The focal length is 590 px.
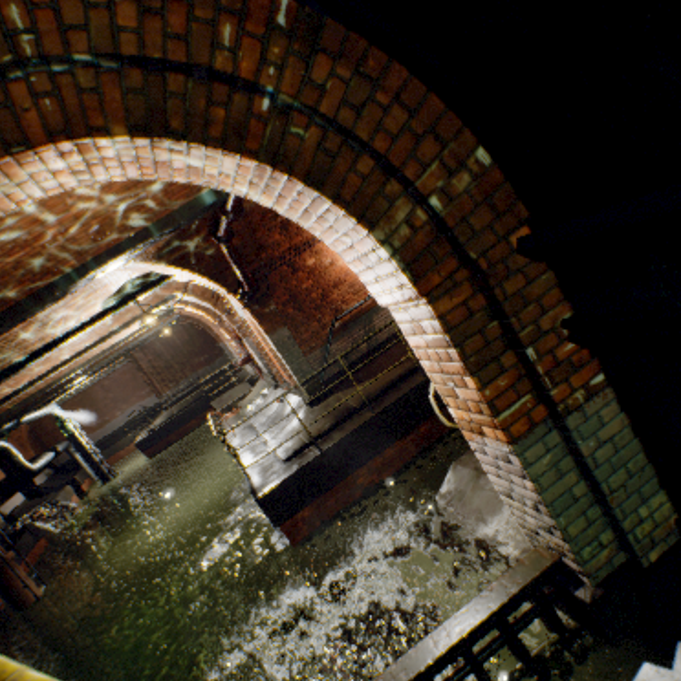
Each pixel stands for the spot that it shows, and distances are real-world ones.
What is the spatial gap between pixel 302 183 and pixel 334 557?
934 centimetres

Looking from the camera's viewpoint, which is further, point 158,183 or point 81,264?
point 81,264

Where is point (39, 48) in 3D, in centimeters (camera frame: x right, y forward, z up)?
(-122, 259, 118)

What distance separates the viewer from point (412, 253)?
313 cm

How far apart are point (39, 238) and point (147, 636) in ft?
64.7

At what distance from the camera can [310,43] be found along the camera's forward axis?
285cm

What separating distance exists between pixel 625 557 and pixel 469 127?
2.70 meters

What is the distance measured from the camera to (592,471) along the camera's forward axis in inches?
128

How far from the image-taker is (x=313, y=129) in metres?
2.99

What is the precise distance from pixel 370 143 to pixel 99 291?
9610 millimetres

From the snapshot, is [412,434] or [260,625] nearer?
[412,434]

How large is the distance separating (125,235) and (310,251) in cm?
606

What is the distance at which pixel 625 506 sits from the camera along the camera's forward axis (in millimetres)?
3302

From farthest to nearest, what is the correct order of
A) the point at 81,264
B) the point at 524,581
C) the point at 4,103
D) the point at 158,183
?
the point at 81,264, the point at 158,183, the point at 524,581, the point at 4,103

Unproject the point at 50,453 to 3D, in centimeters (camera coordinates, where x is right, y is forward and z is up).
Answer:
(-1685, 3422, -668)

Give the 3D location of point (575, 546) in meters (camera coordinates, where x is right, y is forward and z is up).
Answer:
(1.43, 3.40, -1.26)

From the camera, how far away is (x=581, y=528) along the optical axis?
11.2 ft

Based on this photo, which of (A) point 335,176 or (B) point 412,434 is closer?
(A) point 335,176

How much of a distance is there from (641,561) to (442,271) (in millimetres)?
2109

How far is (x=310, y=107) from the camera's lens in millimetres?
2865

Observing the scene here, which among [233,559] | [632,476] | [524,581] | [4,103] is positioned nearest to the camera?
[4,103]

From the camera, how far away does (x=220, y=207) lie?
861 cm

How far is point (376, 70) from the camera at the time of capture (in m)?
2.92
